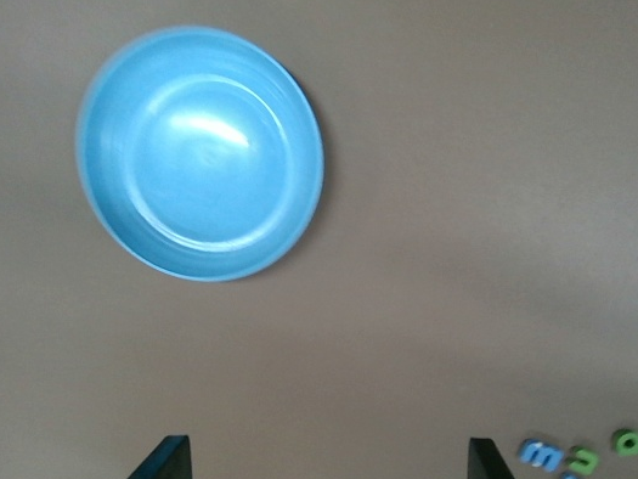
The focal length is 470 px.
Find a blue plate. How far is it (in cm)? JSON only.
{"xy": [199, 144], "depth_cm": 40.0}
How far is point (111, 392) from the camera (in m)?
0.45
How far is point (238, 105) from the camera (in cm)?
39.3
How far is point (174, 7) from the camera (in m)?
0.38
